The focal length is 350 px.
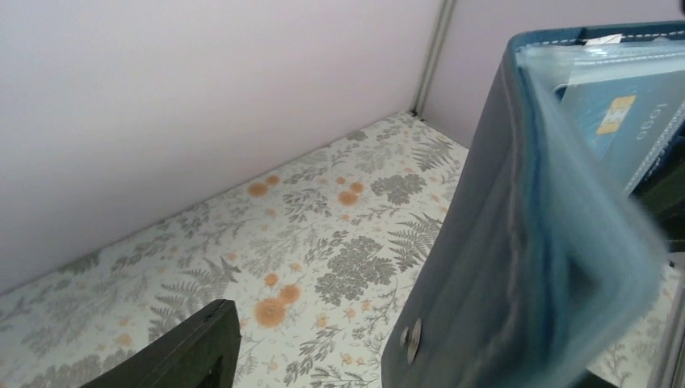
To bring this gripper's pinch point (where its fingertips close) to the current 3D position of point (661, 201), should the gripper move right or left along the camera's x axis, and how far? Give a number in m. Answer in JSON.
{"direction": "right", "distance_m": 0.115}

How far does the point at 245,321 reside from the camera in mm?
503

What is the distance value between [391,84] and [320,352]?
65.5cm

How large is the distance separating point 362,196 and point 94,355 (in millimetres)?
492

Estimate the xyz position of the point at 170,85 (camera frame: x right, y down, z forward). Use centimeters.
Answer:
(-24.5, -15.2, 49.1)

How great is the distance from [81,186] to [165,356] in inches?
21.24

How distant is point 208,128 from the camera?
576 millimetres

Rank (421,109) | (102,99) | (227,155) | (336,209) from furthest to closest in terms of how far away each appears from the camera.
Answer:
(421,109)
(336,209)
(227,155)
(102,99)

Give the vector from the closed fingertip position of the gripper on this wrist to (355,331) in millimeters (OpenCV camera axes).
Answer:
(14, 167, 415)

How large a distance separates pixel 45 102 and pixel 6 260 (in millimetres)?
239

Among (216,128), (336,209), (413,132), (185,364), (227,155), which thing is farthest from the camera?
(413,132)

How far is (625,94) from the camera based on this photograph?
0.094m

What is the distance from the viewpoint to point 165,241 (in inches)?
22.99

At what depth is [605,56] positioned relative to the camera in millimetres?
89

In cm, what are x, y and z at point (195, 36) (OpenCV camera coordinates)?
(-20.4, -21.4, 47.6)

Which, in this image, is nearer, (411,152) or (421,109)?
(411,152)

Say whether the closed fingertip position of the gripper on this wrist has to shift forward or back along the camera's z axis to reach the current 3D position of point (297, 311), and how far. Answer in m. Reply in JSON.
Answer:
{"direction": "forward", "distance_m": 0.427}

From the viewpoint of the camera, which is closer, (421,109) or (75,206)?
(75,206)

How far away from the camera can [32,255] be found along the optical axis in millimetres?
493

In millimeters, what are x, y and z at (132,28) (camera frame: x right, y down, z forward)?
(-255, -198, 418)

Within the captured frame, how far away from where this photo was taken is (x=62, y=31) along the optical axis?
374mm

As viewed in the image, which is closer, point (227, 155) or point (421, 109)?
point (227, 155)

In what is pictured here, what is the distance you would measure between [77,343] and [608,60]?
23.70 inches

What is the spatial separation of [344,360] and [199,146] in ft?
1.332

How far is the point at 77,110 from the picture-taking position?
0.427m

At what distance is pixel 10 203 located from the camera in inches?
17.10

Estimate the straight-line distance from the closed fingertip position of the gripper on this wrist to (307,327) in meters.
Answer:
0.445
